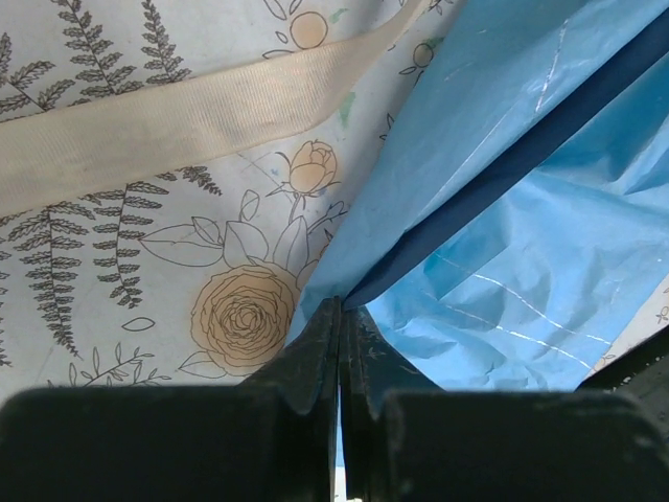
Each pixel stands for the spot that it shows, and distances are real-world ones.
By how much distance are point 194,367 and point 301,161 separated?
80 millimetres

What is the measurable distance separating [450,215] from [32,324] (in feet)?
0.42

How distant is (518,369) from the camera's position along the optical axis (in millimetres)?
161

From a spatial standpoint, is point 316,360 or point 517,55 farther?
point 517,55

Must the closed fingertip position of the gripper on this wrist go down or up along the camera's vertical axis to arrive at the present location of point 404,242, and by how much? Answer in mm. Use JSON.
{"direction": "up", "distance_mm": 23}

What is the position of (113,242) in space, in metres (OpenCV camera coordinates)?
(-0.068, -0.003, 0.140)

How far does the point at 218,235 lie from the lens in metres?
0.15

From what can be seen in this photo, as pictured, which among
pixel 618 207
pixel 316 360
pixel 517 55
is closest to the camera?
pixel 316 360

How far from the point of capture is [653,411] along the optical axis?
25.4cm

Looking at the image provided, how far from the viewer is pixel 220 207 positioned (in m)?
0.15

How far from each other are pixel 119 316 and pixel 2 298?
31mm

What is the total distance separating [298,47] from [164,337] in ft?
0.34

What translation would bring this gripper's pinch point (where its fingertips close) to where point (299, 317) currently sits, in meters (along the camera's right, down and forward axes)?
(-0.016, 0.002, 0.003)

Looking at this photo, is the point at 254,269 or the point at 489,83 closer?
the point at 489,83

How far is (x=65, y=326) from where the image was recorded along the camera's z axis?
14.0 centimetres

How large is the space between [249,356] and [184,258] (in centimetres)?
4.2

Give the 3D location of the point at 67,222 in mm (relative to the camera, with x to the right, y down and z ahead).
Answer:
(-78, -8, 134)

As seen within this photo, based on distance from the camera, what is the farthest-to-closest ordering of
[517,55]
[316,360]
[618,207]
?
[618,207] → [517,55] → [316,360]

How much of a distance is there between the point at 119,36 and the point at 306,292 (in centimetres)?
9.1

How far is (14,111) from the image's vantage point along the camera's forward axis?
0.12m

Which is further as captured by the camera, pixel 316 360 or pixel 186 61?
pixel 186 61

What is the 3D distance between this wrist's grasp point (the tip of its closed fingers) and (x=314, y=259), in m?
0.03

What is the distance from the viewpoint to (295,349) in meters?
0.10

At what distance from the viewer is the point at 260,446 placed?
0.105ft

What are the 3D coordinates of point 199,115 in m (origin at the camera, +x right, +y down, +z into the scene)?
(-0.042, -0.042, 0.140)

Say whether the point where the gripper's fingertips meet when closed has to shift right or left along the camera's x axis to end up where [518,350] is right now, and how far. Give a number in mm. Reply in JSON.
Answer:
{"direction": "right", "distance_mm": 62}

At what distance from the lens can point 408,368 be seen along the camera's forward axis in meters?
0.09
